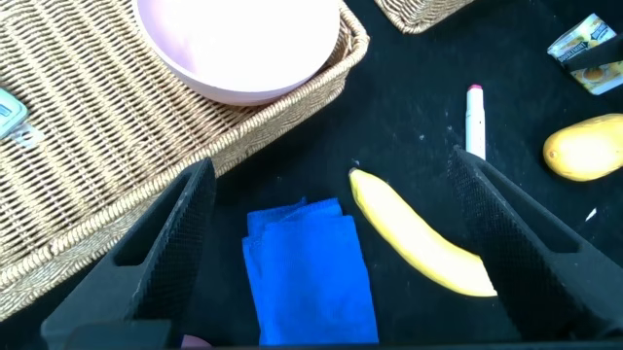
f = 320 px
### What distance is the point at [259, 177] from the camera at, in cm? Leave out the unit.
28.2

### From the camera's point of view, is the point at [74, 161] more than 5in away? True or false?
true

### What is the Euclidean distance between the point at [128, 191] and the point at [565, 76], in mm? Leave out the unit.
492

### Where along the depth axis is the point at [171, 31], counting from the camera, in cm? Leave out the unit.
24.9

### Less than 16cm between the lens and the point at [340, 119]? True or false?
false

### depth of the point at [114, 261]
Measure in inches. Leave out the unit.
2.9

